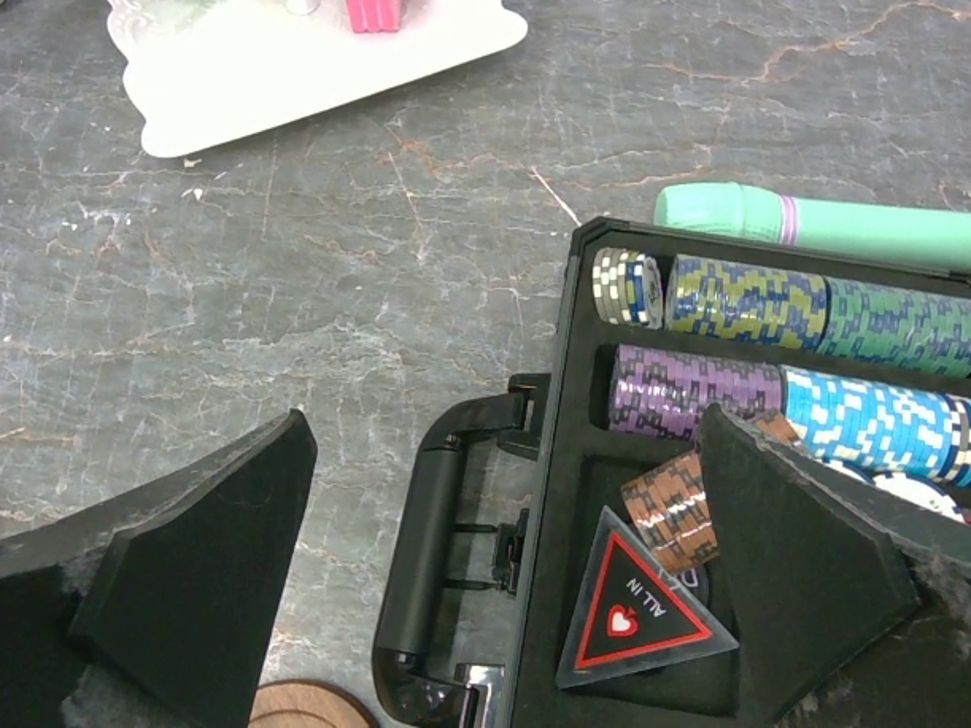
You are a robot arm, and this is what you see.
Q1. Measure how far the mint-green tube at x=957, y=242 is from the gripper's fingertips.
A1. Roughly 32.8 centimeters

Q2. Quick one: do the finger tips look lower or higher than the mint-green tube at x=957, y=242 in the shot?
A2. Lower

